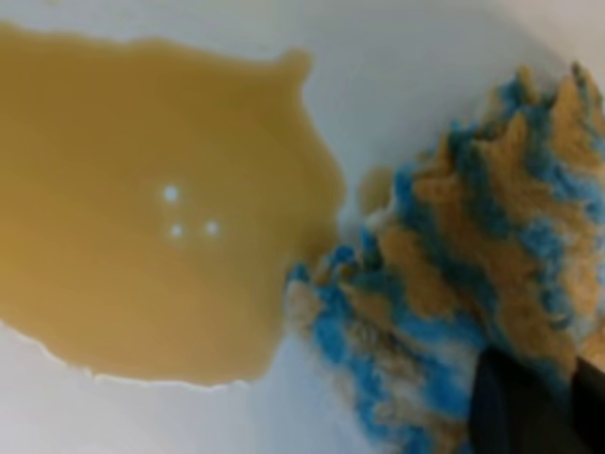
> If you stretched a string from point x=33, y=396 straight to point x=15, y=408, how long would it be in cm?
About 0.7 centimeters
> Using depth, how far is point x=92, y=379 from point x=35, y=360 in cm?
About 2.2 centimeters
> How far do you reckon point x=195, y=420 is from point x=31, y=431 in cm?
About 6.2 centimeters
